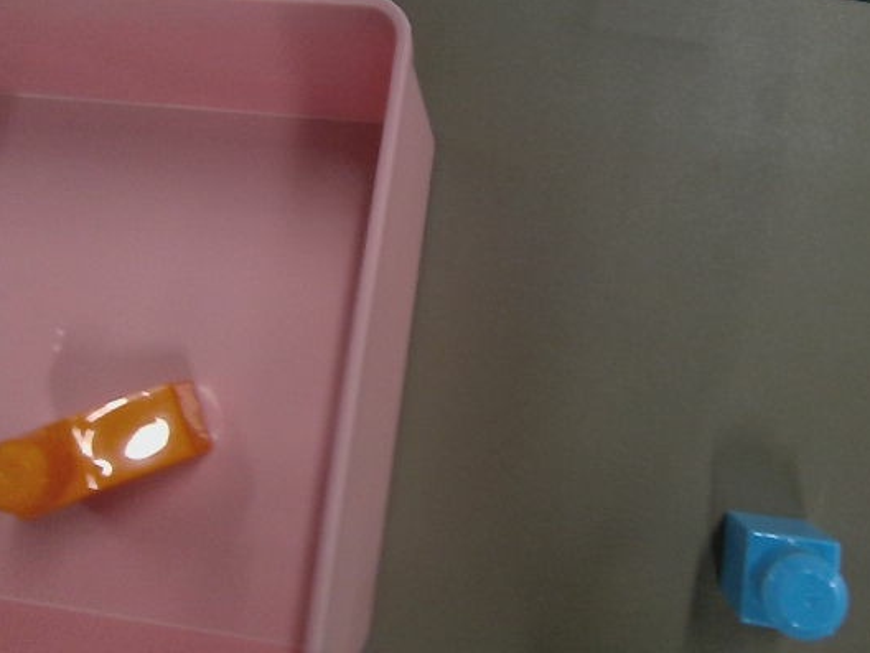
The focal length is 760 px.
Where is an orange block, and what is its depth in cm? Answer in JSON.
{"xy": [147, 431], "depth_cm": 30.1}
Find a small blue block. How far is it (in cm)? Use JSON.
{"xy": [781, 579], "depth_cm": 24.7}
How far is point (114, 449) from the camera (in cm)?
29.6
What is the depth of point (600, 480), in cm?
30.7
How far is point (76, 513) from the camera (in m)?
0.323
